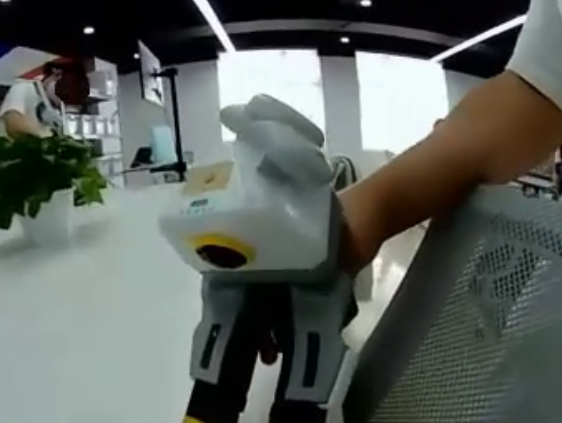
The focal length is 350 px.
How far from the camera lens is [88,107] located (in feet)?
13.466

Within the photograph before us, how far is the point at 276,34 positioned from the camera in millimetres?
5347

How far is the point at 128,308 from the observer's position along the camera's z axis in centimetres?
39.0

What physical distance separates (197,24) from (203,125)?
1.723 meters

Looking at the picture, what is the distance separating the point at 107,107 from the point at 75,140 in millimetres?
4250

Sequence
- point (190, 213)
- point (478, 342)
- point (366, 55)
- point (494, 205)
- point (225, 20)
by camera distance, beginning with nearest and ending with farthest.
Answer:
point (190, 213)
point (478, 342)
point (494, 205)
point (225, 20)
point (366, 55)

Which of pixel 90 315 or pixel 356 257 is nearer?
pixel 356 257

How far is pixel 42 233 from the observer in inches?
26.61

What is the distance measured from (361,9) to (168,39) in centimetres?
292.1

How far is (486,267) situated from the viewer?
0.200 meters

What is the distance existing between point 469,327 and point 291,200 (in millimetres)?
142

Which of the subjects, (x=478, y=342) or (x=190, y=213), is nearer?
(x=190, y=213)

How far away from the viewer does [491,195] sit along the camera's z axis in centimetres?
21.6

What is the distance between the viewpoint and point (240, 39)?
17.620ft

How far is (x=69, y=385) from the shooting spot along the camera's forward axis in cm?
23.4

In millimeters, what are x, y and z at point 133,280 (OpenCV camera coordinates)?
(-217, 100, 483)

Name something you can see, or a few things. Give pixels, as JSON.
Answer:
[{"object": "mesh chair", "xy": [536, 362]}]

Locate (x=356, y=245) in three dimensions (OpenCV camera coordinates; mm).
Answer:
(49, 20, 223)
